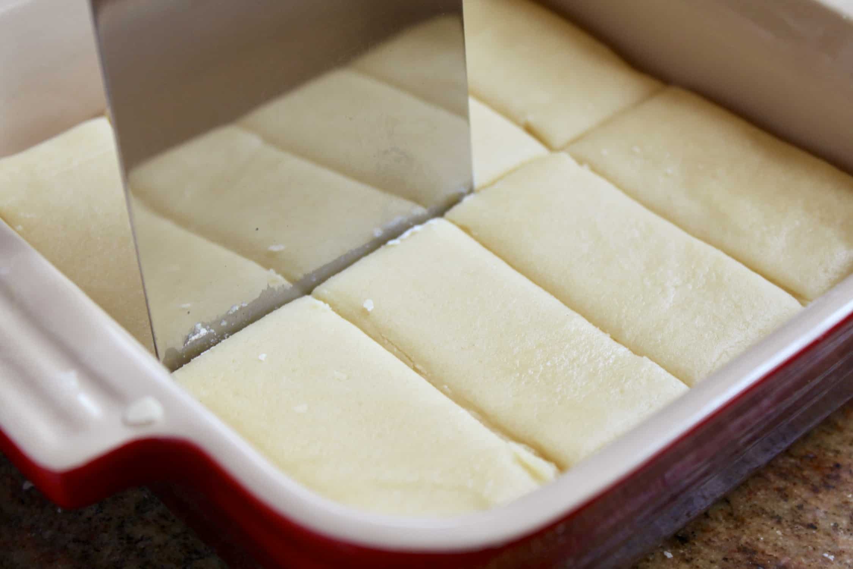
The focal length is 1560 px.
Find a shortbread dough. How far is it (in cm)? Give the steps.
Pixel: (356, 417)
Edges: (210, 351), (527, 491)
Span in pixels = √((527 - 210)² + (491 - 351)²) = 347 px
Actual span ≈ 9.3 cm
Distance = focal length · actual span / span in pixels = 1560 · 9.3 / 347 = 41.8 cm
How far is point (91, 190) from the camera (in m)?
0.49
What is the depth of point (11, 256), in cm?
42.2
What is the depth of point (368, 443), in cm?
41.3
